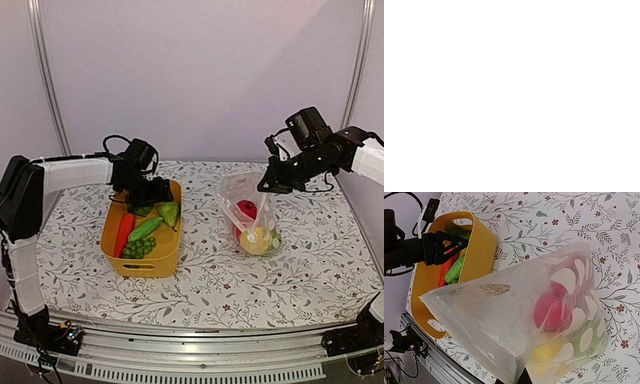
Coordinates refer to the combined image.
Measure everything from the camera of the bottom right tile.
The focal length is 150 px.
Operator: Calculate the distance from the surface at (604, 268) to the surface at (415, 327). Answer in a sentence.
Robot: My estimate is 73.4 cm.
Operator: For the surface at (403, 254) and the surface at (409, 301), which is farther from the camera? Answer in a sentence.
Robot: The surface at (409, 301) is the farther one.
Operator: the depth at the surface at (604, 268)? Answer in a sentence.
Robot: That's 26.5 cm.
Operator: Does the surface at (389, 328) or the surface at (428, 332) sit farther from the camera? Answer in a sentence.
Robot: I think the surface at (389, 328).
Operator: Which is more close to camera, the surface at (426, 269) or the surface at (415, 327)? Answer in a sentence.
Robot: It's the surface at (426, 269).
Operator: Distance of the surface at (389, 328) relative to the surface at (426, 269)? Answer in a sentence.
Robot: It's about 52.5 cm.
Operator: How far is the surface at (409, 301) located from the surface at (428, 332)? Answer in a sentence.
Robot: That's roughly 41.9 cm.
